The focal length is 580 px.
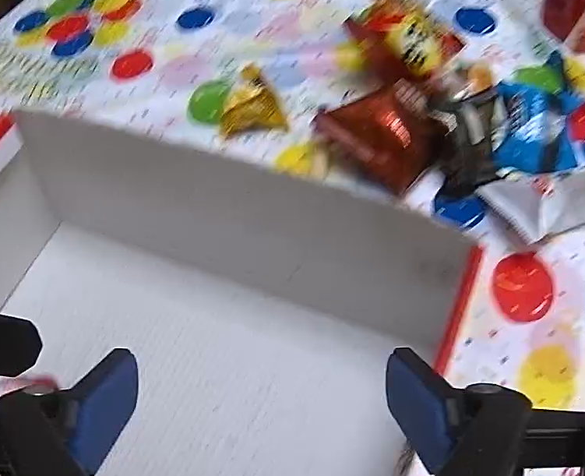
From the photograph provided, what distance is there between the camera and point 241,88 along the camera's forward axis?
42.4 cm

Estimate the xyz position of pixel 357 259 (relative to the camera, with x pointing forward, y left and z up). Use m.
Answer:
(0.298, -0.033, -0.011)

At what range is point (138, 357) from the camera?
1.109ft

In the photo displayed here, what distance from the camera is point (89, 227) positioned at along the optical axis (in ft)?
1.27

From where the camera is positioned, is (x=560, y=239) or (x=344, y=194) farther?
(x=560, y=239)

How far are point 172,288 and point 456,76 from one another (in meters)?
0.25

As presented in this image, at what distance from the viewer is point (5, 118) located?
31.7 cm

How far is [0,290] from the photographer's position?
35.4 centimetres

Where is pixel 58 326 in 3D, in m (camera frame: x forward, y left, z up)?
(0.352, 0.150, -0.057)

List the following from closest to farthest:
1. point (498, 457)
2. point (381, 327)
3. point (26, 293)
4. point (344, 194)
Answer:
point (498, 457), point (344, 194), point (381, 327), point (26, 293)

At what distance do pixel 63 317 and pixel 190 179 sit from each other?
5.30 inches

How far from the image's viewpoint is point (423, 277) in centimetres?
28.5

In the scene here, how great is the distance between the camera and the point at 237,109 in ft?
1.40

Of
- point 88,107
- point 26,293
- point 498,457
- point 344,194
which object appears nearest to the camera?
point 498,457

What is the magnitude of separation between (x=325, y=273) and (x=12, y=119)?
20.9 cm

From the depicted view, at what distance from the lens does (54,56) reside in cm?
52.7

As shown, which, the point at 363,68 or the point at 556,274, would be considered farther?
the point at 363,68

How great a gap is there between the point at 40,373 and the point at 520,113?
380 mm

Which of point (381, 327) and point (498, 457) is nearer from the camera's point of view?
point (498, 457)

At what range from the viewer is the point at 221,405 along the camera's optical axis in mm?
319

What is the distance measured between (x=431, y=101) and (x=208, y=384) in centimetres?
24.3

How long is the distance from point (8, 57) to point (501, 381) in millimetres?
539

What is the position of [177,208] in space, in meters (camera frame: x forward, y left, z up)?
(0.329, 0.065, 0.017)
